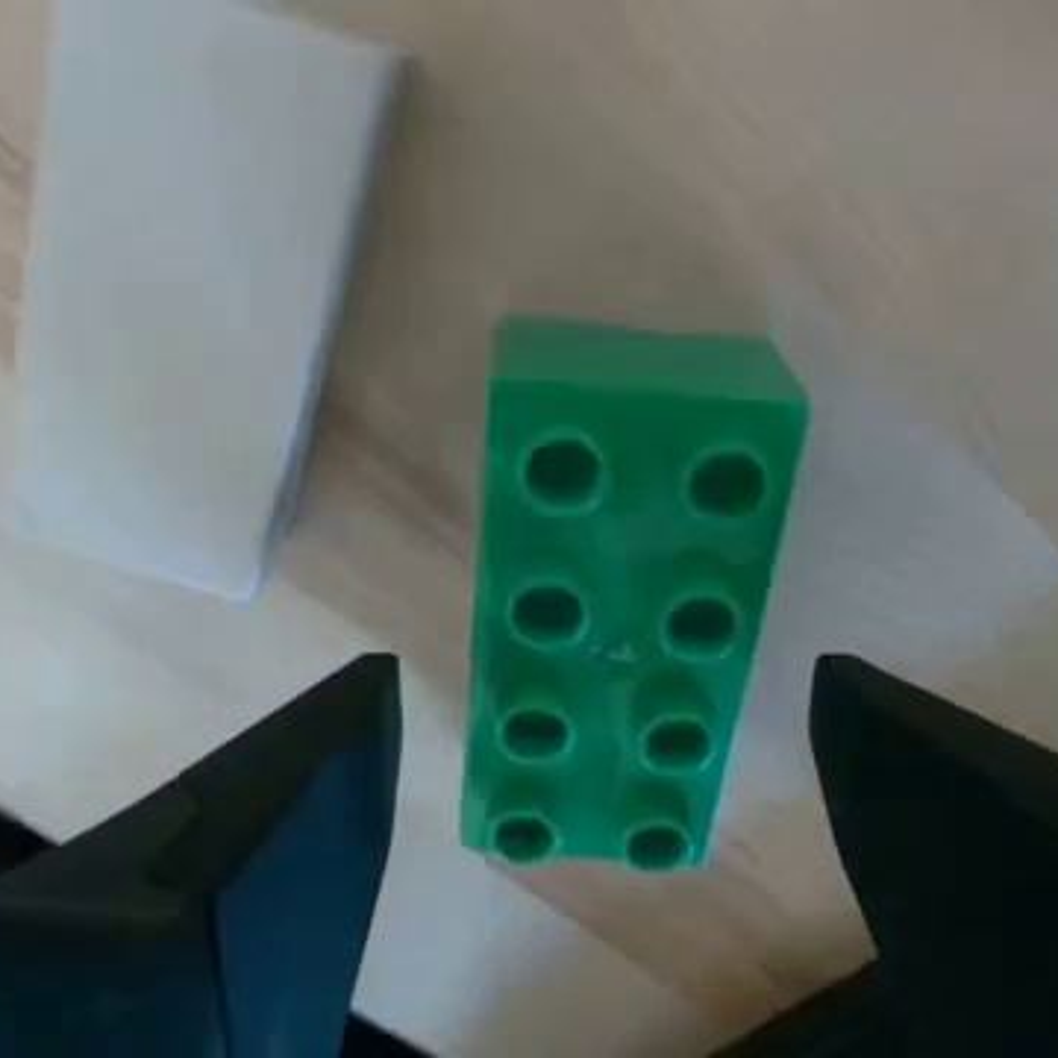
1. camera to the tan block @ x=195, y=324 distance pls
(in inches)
3.7 inches
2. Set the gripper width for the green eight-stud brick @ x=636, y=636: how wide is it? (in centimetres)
3.0 centimetres
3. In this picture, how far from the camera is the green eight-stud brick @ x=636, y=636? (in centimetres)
10.0 centimetres
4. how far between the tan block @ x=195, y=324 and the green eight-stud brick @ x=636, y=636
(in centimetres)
5.5 centimetres
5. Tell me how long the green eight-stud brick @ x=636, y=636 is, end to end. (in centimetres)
6.2 centimetres
